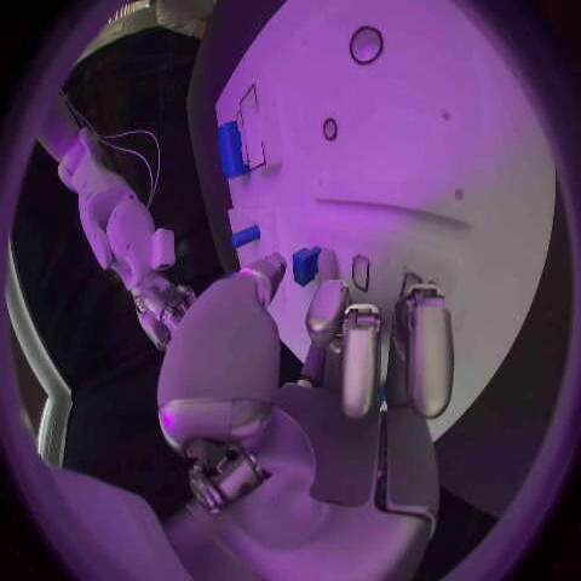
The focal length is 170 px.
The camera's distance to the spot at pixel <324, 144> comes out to 9.6 centimetres.
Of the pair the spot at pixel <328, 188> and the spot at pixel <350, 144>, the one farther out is the spot at pixel <328, 188>.
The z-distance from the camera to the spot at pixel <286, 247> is 18.9 centimetres.
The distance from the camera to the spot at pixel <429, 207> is 6.2 centimetres.
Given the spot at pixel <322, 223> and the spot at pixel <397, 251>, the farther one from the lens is the spot at pixel <322, 223>.
